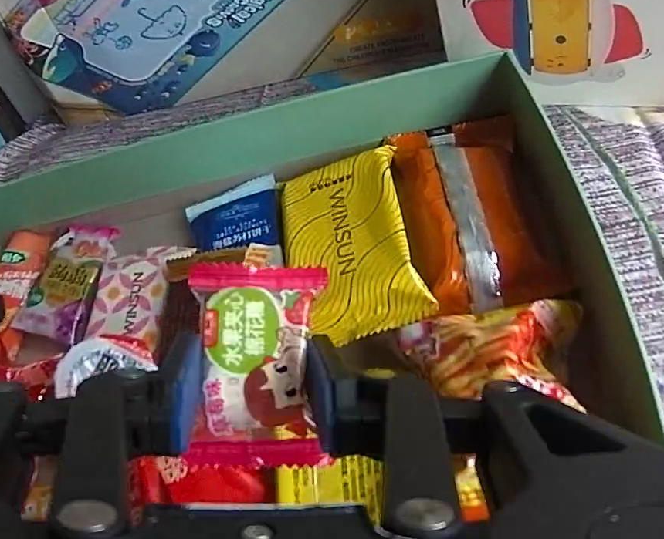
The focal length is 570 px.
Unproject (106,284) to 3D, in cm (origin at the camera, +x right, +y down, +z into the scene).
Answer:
(-12.2, 1.0, 29.6)

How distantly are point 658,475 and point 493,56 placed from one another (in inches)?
9.64

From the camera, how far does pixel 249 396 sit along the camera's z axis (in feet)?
0.46

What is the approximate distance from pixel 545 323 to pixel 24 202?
305 millimetres

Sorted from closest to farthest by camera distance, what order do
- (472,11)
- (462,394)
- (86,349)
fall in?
(462,394) < (86,349) < (472,11)

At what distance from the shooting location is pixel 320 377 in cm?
11.8

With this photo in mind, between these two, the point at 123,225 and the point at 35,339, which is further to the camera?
the point at 123,225

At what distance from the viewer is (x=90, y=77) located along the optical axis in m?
0.39

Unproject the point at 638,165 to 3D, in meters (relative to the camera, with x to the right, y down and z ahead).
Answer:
(0.165, -0.050, 0.271)

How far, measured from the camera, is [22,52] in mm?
361

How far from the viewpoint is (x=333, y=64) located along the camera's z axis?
38.2 centimetres

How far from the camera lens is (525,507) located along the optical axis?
6.0 centimetres

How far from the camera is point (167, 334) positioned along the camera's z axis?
0.868 feet

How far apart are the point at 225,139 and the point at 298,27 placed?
0.11 meters

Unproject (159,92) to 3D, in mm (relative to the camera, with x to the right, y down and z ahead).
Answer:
(-128, -132, 402)

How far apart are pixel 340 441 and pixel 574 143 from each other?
254 millimetres

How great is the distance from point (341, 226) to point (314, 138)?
0.196 ft

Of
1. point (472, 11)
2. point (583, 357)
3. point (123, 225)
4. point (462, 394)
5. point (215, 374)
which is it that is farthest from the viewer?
point (123, 225)

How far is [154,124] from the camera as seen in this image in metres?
0.39

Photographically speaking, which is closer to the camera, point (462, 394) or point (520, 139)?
point (462, 394)

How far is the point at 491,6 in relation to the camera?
0.889 feet

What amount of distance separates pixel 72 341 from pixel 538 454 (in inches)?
10.72

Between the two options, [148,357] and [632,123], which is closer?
[148,357]
